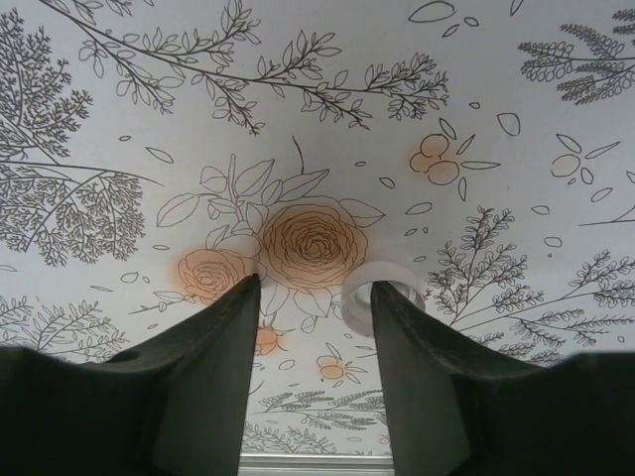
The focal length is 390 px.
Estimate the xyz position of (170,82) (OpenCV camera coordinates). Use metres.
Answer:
(-0.042, -0.044, 0.110)

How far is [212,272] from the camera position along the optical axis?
0.492 feet

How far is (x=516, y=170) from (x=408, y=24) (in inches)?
2.19

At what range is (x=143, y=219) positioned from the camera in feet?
0.450

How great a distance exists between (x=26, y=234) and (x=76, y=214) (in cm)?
2.5

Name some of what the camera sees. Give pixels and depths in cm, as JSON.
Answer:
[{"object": "desk", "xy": [119, 99], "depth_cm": 11.3}, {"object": "cap", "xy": [362, 297], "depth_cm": 15.5}]

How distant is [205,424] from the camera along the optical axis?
7.8 cm

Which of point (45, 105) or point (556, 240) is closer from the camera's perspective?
point (45, 105)

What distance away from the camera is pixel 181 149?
12.1 cm

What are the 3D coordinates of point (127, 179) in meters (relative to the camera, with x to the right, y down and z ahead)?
(-0.063, -0.019, 0.128)

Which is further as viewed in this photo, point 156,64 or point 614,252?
point 614,252

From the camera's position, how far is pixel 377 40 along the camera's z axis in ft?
0.333

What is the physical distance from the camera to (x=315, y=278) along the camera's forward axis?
0.490 feet

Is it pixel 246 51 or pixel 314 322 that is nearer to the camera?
pixel 246 51

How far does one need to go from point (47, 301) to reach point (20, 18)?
0.111 meters

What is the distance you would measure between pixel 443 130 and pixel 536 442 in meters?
0.091

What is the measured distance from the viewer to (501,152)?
11.8 cm

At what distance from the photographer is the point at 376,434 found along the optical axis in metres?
0.213
